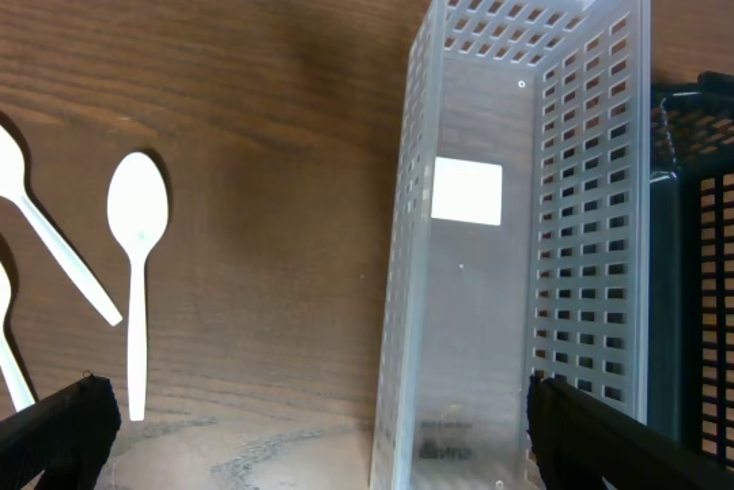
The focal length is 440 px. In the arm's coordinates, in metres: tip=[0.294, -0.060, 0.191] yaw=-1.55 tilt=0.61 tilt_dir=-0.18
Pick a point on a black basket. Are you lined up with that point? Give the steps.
Black basket: at (699, 202)
Spot straight below the gripper: (271, 338)
Gap right in the image: about 0.302 m
Gap up in the image: about 0.099 m
Image right, in the arm's axes = (cos(yaw), sin(yaw)) = (cos(-1.55), sin(-1.55)) = (0.021, -1.000)
Image up, in the arm's axes = (-sin(yaw), cos(yaw)) = (1.000, 0.021)
Move = gap right * image right + gap up * image up = 0.302 * (0.021, -1.000) + 0.099 * (1.000, 0.021) = (0.105, -0.300) m
Target = tip + move = (0.294, -0.060) + (0.105, -0.300) = (0.399, -0.360) m
Length of the move = sqrt(0.105^2 + (-0.300)^2) = 0.318 m
Lined up (within 0.02 m)? 0.318 >= 0.02, so no
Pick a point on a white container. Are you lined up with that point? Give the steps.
White container: at (521, 251)
Spot straight below the gripper: (271, 338)
Gap right in the image: about 0.180 m
Gap up in the image: about 0.063 m
Image right, in the arm's axes = (cos(yaw), sin(yaw)) = (cos(-1.55), sin(-1.55)) = (0.021, -1.000)
Image up, in the arm's axes = (-sin(yaw), cos(yaw)) = (1.000, 0.021)
Move = gap right * image right + gap up * image up = 0.180 * (0.021, -1.000) + 0.063 * (1.000, 0.021) = (0.067, -0.179) m
Target = tip + move = (0.294, -0.060) + (0.067, -0.179) = (0.361, -0.239) m
Length of the move = sqrt(0.067^2 + (-0.179)^2) = 0.191 m
Lined up (within 0.02 m)? 0.191 >= 0.02, so no
